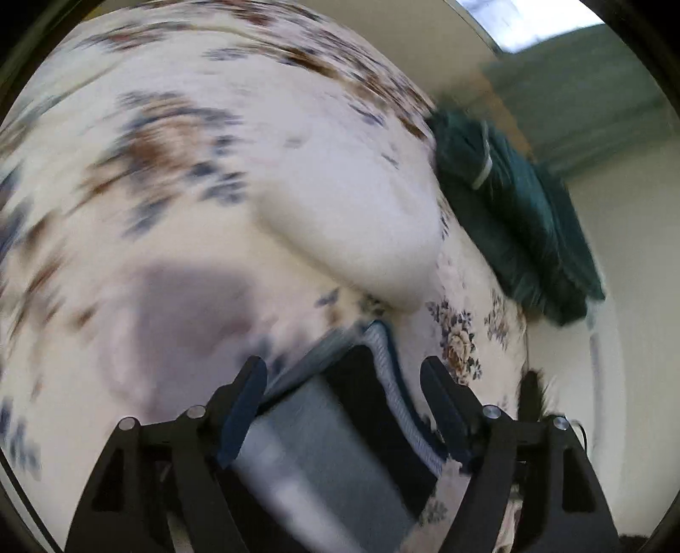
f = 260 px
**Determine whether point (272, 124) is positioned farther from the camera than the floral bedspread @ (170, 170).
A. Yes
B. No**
A. Yes

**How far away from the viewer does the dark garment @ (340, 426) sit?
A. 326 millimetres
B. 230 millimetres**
B. 230 millimetres

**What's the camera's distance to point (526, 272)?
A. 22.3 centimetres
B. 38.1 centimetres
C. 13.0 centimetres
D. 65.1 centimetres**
D. 65.1 centimetres

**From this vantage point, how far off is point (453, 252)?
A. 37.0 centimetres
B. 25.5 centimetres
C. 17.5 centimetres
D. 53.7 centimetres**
D. 53.7 centimetres

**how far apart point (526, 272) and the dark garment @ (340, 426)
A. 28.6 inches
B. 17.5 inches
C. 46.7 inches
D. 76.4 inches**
A. 28.6 inches

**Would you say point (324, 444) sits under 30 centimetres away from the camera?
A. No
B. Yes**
B. Yes

